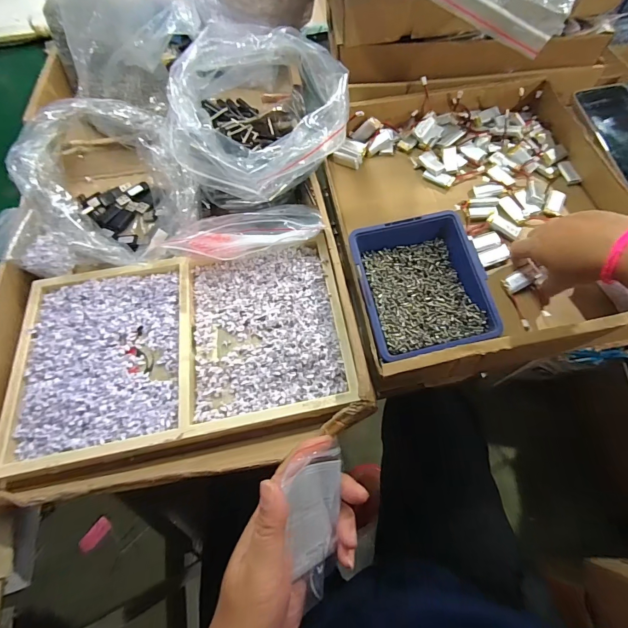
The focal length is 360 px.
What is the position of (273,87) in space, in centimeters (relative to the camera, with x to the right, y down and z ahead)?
(-6.2, -36.2, 55.1)

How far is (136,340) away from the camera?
0.406 metres

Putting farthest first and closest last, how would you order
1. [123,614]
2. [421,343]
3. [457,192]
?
1. [123,614]
2. [457,192]
3. [421,343]

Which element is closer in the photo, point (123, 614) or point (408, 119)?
point (408, 119)

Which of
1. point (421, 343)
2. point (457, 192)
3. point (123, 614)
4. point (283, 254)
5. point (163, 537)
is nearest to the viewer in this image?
point (421, 343)

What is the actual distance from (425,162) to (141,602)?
0.818 meters

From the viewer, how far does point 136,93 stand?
527mm

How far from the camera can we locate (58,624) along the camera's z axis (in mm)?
995

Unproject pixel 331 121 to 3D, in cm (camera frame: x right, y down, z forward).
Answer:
(2.1, -22.1, 39.5)

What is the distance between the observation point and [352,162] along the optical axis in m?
0.482

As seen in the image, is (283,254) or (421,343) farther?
(283,254)

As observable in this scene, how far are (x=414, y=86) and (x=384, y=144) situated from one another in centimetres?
9.7

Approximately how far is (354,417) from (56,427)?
0.267 m

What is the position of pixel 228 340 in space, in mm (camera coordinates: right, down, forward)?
(-88, 26, 398)

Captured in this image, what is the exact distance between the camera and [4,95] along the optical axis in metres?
0.758

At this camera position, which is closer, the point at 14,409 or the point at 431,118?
the point at 14,409

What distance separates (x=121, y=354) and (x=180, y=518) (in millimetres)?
822

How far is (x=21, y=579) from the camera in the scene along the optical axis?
37.9 centimetres

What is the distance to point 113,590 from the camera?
1.011 meters

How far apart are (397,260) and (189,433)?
0.874ft

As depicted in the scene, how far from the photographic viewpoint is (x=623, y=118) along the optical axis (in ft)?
1.383

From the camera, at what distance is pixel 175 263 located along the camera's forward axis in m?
0.426

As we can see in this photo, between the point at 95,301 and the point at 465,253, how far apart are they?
1.310 feet
